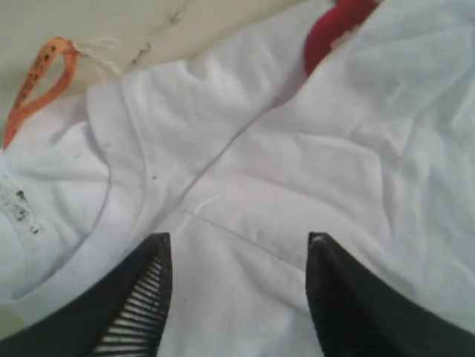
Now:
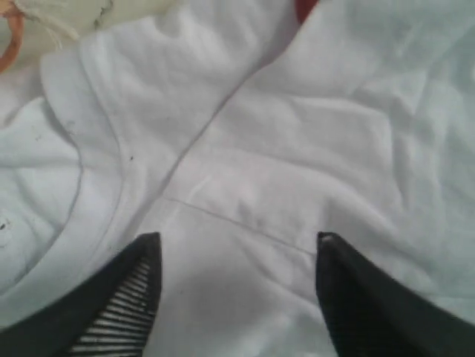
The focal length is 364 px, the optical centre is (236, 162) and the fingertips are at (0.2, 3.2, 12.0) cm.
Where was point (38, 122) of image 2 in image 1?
[79, 142]
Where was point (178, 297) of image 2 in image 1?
[184, 304]
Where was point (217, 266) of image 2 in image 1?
[221, 275]
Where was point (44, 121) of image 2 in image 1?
[84, 142]
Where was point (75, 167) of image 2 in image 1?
[104, 183]
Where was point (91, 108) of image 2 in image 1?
[126, 133]
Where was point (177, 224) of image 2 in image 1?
[186, 233]
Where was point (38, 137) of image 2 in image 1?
[77, 155]
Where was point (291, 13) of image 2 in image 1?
[300, 66]
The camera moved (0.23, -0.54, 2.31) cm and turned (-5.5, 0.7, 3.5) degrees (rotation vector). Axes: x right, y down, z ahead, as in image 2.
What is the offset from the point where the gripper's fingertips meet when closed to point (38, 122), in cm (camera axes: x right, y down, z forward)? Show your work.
In image 1: (79, 142)
Lens distortion: small
With the camera's turn undone = (79, 142) rotated by (5.5, -0.7, -3.5) degrees = (70, 116)
Shift in x = 70 - 38 = 32 px
Pixels from centre = 70 - 236 = -166 px
Depth = (focal length · move right - pixels from centre · move ahead) / shift = (364 · 0.23 - (-166) · 2.31) / 32 = (83.72 - (-383.46)) / 32 = 467.18 / 32 = 14.6 cm
Right of the camera = (x - centre x) · depth / focal length = (38 - 236) · 14.6 / 364 = -7.9 cm
Down from the camera = (y - centre y) · depth / focal length = (122 - 162) · 14.6 / 364 = -1.6 cm
Offset = (right, down, depth) - fingertips = (-7.9, -1.6, 14.6) - (0.2, 3.2, 12.0) = (-8.1, -4.8, 2.6) cm
Would closing now pinch that exact spot? no
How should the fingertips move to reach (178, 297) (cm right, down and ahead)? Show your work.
In image 1: (184, 304)
Lens distortion: small
With the camera's turn undone = (184, 304) rotated by (5.5, -0.7, -3.5) degrees = (189, 268)
Shift in y = 268 - 297 = -29 px
Pixels from centre = 268 - 162 = 106 px
Depth = (focal length · move down - pixels from centre · move ahead) / shift = (364 · (-0.54) - 106 · 2.31) / (-29) = (-196.56 - 244.86) / (-29) = -441.42 / (-29) = 15.2 cm
Right of the camera = (x - centre x) · depth / focal length = (178 - 236) · 15.2 / 364 = -2.4 cm
Down from the camera = (y - centre y) · depth / focal length = (297 - 162) · 15.2 / 364 = 5.6 cm
Offset = (right, down, depth) - fingertips = (-2.4, 5.6, 15.2) - (0.2, 3.2, 12.0) = (-2.6, 2.4, 3.2) cm
Would closing now pinch that exact spot? no
